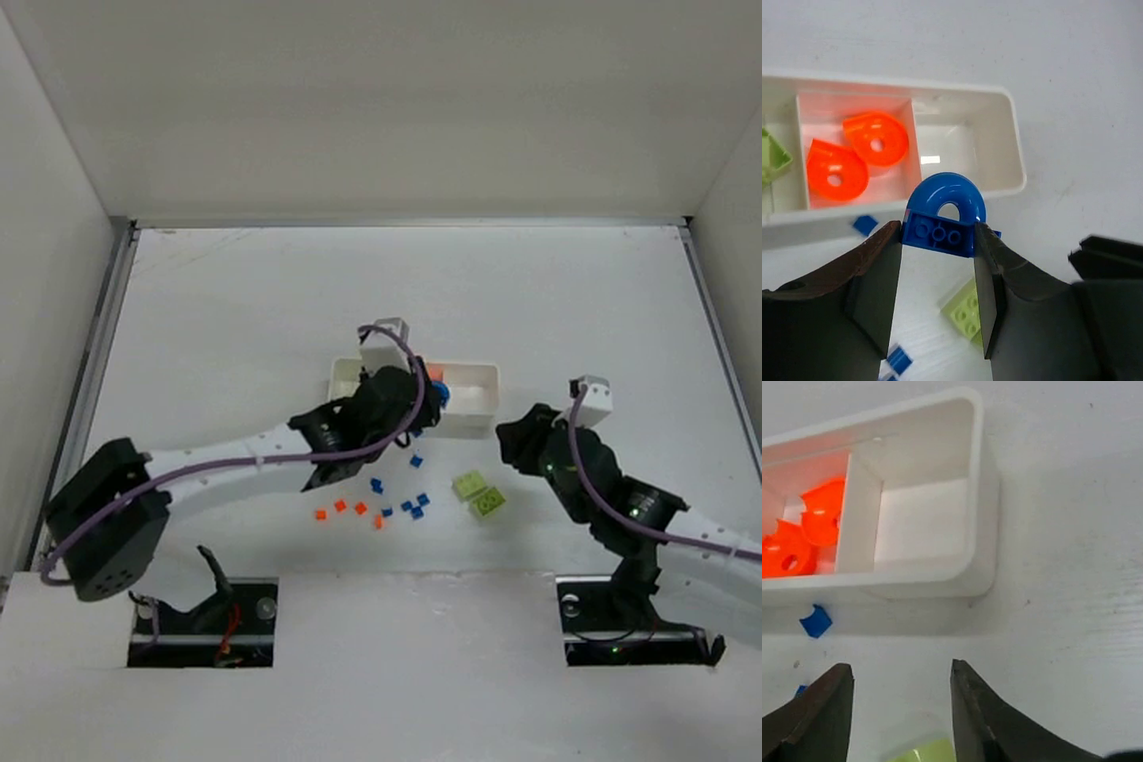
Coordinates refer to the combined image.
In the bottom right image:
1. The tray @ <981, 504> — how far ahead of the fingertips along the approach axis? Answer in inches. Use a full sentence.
Moving straight along its axis, the tool tip reaches the level of the tray @ <981, 504> after 3.8 inches.
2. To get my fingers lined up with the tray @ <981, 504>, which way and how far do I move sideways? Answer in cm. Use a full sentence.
The arm's lateral step to align the jaws with the tray @ <981, 504> is 3.6 centimeters right.
